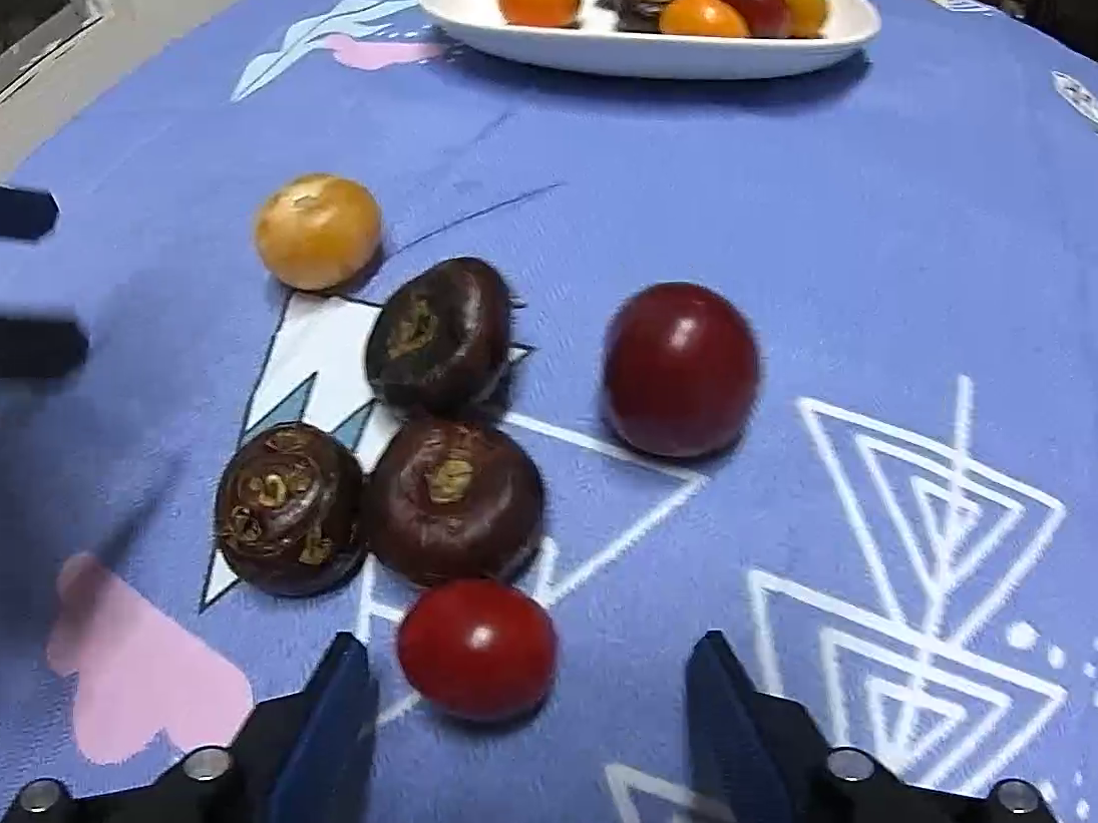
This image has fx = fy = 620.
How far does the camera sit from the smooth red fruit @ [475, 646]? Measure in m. 0.110 m
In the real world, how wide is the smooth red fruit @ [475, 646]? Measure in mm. 31 mm
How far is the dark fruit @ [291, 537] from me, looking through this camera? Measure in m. 0.129 m
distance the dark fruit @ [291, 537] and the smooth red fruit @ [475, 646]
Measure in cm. 5.0 cm
